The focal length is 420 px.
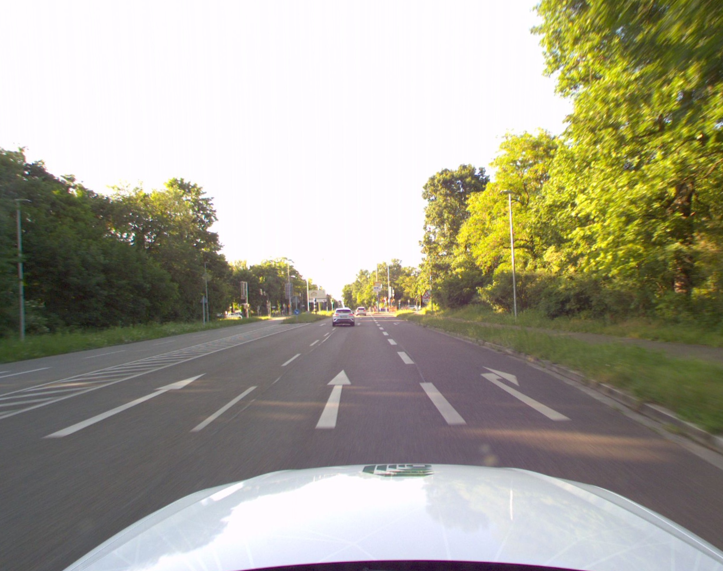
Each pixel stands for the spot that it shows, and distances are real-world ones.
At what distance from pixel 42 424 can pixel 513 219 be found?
2984 centimetres

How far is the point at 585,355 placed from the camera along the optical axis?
851 cm

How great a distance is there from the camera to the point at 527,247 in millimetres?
32288

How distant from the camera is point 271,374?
33.1ft

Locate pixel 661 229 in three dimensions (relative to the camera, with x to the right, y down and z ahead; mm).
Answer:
(10437, -1929, 13948)

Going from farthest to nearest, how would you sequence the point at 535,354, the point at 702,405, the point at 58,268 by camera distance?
the point at 58,268, the point at 535,354, the point at 702,405

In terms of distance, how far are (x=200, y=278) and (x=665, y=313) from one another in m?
49.4

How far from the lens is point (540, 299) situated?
27328mm

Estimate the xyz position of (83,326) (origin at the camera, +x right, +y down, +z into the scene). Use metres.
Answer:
(-22.03, 3.28, 35.42)

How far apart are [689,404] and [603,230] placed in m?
10.8

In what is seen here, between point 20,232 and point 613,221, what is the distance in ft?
120

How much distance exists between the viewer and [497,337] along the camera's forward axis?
15.6 m

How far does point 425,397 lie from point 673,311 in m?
12.1

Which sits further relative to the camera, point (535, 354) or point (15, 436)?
point (535, 354)

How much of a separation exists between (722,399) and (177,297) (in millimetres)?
51977

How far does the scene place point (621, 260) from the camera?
45.9 ft

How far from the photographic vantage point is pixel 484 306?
120 ft

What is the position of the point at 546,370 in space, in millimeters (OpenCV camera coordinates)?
(4480, 2011, 9719)

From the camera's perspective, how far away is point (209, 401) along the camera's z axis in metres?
7.19

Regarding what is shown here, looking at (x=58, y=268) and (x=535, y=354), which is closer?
(x=535, y=354)

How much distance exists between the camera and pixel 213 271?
61.8m

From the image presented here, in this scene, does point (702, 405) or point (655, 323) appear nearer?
point (702, 405)

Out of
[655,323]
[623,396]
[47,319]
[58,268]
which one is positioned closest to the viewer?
[623,396]
